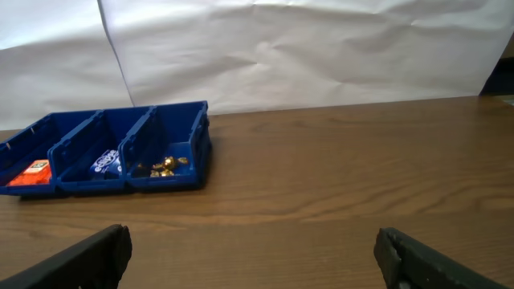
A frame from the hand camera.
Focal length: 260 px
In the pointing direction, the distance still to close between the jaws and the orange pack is 25.0 centimeters.
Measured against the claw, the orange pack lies left.
